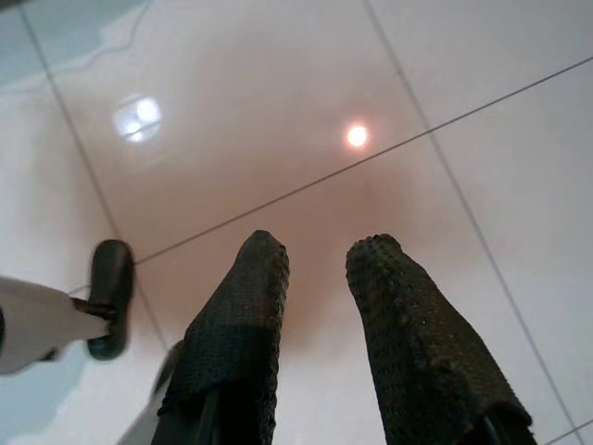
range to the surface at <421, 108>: 68.1cm
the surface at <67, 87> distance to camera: 64.3cm
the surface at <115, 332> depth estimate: 58.6cm
